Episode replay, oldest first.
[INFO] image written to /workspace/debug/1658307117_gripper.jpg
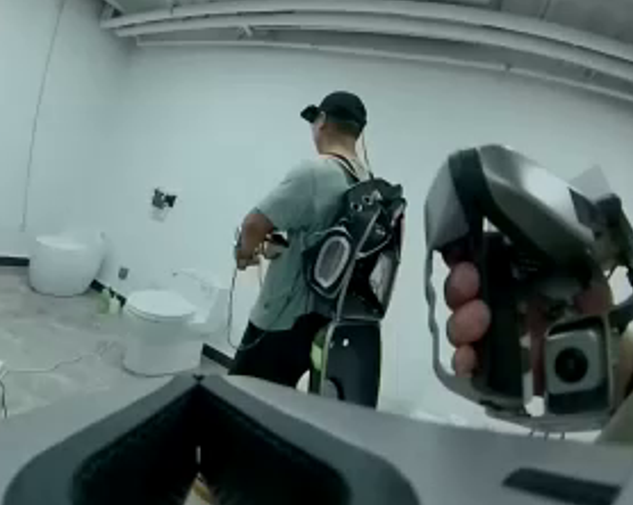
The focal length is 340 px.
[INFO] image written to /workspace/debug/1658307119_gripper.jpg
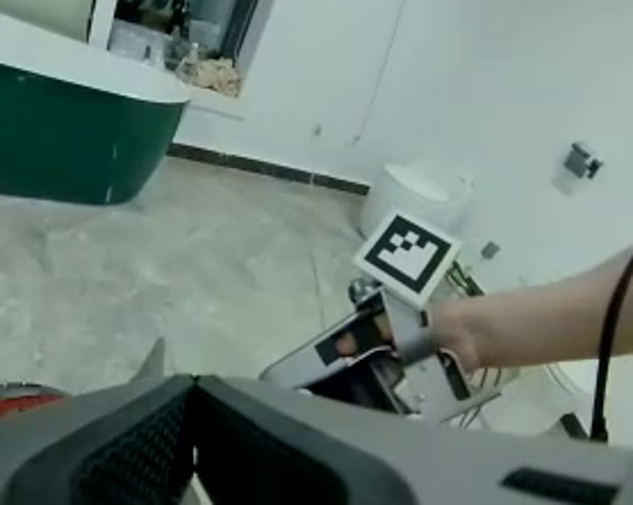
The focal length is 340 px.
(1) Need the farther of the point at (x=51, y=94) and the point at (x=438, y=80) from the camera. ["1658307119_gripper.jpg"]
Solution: The point at (x=438, y=80)
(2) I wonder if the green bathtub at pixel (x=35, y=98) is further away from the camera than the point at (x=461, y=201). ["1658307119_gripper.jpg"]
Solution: No
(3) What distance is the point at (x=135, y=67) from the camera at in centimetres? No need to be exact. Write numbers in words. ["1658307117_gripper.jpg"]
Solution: Two hundred seventy-four centimetres
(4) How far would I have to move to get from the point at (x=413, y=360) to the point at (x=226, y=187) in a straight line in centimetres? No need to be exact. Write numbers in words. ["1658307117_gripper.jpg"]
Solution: One hundred seventy-two centimetres
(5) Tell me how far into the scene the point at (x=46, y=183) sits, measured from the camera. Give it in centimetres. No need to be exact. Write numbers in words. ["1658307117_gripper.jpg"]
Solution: Two hundred thirty-nine centimetres
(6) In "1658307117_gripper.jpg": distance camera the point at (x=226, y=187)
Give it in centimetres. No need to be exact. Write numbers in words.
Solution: Two hundred forty-nine centimetres
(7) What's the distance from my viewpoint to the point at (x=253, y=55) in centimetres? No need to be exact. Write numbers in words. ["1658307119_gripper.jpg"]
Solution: One hundred sixty-six centimetres
